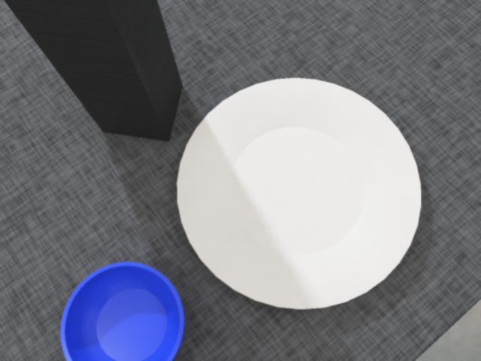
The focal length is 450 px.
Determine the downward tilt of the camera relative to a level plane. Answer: 71°
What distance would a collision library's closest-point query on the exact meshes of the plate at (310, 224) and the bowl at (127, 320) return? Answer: 3 cm
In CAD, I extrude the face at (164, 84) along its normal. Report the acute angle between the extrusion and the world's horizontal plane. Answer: 0°
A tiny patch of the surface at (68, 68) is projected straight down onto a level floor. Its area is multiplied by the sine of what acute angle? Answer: 0°
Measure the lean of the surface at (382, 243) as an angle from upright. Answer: 79°
